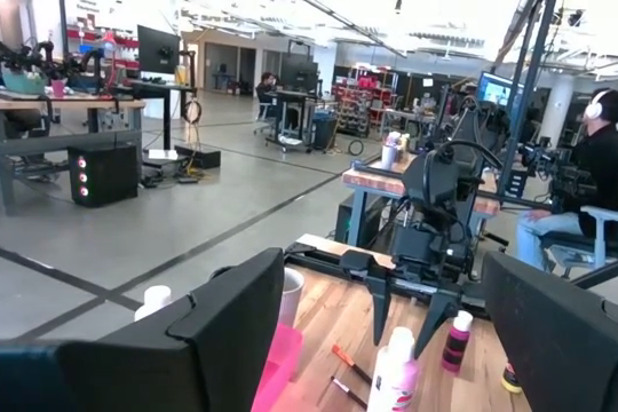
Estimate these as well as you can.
Suppose the camera faces due south. Is the pink bottle at [397, 370] on the east or west side of the white cap at [158, 295]?
west

If you walked around to the far side and faced the camera, would the pink bottle at [397, 370] be on your right or left relative to the white cap at [158, 295]?
left

If a gradient fades the image to black at its top edge, which of the white cap at [158, 295] or the pink bottle at [397, 370] would be dimmed more?
the white cap

If the picture were flipped upside down, would the white cap at [158, 295] be above the pink bottle at [397, 370]?
no

